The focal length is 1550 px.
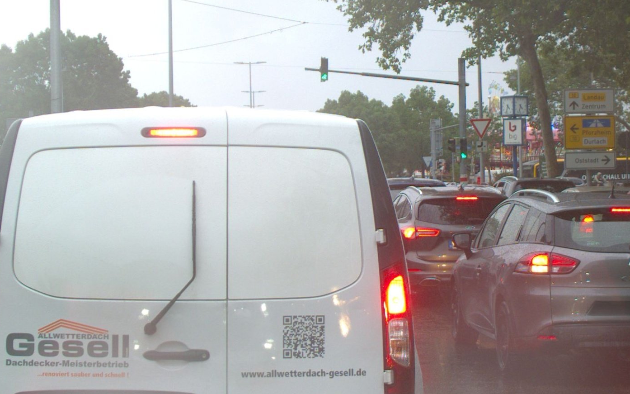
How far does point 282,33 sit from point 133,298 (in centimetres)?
107

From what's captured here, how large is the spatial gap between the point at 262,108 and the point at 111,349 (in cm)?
101

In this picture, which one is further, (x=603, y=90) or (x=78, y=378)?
(x=603, y=90)

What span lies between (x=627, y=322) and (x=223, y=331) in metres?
6.36

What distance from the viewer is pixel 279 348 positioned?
18.0 feet

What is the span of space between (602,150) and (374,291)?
39.0m

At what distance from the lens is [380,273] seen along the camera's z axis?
5535mm

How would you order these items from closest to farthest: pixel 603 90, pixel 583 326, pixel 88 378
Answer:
pixel 88 378 → pixel 583 326 → pixel 603 90

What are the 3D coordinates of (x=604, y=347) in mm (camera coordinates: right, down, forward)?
(2120, 1091, 11382)

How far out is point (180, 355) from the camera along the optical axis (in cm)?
547

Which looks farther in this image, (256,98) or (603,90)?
(603,90)

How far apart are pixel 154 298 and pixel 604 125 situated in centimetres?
3928

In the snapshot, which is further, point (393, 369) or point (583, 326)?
point (583, 326)

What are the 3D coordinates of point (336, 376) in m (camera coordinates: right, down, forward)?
(0.08, 0.63, 5.51)

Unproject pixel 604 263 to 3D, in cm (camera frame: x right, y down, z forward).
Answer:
(212, 48, 1139)

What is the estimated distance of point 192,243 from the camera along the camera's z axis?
18.0 feet

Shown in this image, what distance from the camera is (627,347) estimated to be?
11.3 m

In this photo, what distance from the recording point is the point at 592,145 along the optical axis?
43689 mm

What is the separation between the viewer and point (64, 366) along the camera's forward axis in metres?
5.45

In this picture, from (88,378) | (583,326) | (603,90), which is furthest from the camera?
(603,90)

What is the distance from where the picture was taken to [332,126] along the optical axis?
5671mm

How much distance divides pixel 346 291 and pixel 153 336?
0.70 meters

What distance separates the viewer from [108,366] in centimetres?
547
